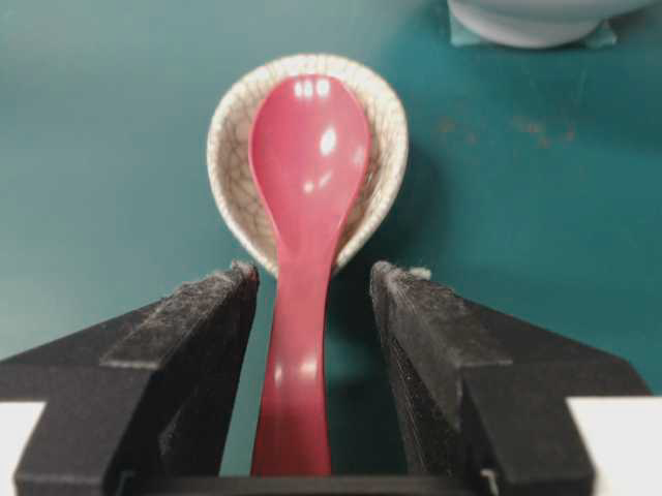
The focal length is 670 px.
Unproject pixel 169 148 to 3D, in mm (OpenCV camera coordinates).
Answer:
(-58, -40, 247)

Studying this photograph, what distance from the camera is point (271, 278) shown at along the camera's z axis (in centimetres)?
21.2

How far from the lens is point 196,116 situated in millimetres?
257

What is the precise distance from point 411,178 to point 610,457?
169mm

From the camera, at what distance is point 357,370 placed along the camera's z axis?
0.635 feet

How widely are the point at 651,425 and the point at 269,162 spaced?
0.152 meters

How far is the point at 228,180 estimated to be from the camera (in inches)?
8.03

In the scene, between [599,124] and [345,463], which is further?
[599,124]

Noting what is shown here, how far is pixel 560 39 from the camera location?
0.869 ft

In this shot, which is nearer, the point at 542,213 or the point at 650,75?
the point at 542,213

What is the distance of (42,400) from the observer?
0.268 feet

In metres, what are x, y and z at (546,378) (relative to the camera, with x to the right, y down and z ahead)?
(0.028, 0.015, 0.086)

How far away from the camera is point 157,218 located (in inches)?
8.97

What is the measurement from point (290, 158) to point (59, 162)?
9.2 cm

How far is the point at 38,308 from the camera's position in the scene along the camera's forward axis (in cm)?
20.8

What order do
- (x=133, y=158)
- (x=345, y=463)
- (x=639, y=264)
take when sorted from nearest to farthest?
(x=345, y=463) < (x=639, y=264) < (x=133, y=158)

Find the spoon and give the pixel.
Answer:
(307, 186)

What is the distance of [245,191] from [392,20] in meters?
0.125
